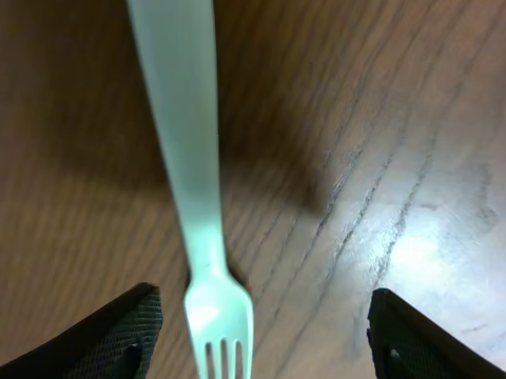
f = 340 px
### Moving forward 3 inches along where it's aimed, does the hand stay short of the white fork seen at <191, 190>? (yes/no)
no

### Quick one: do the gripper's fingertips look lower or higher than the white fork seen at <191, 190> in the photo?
lower

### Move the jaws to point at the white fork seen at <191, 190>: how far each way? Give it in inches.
left 0.9 inches and up 0.9 inches

